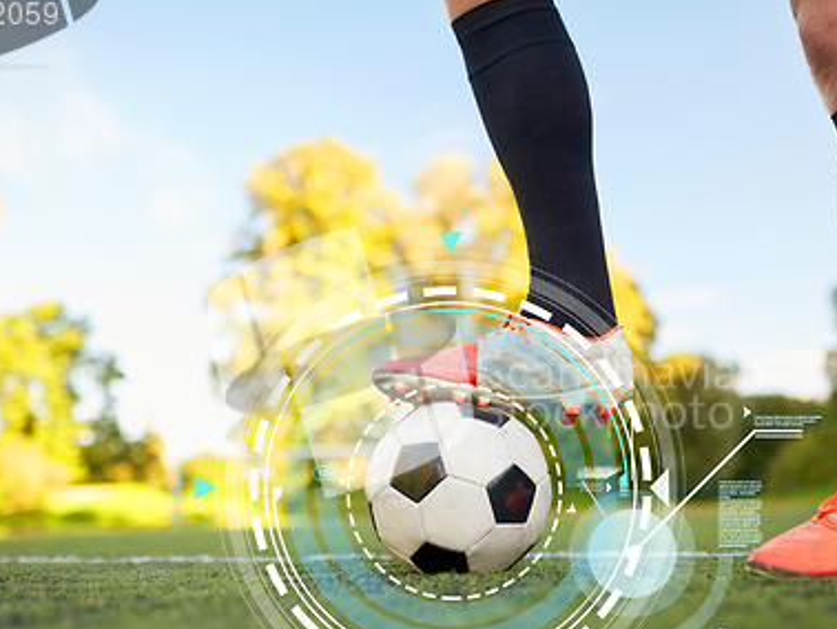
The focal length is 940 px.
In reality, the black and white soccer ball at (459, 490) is 21.0 cm wide.
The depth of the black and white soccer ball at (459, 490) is 107.5 cm.
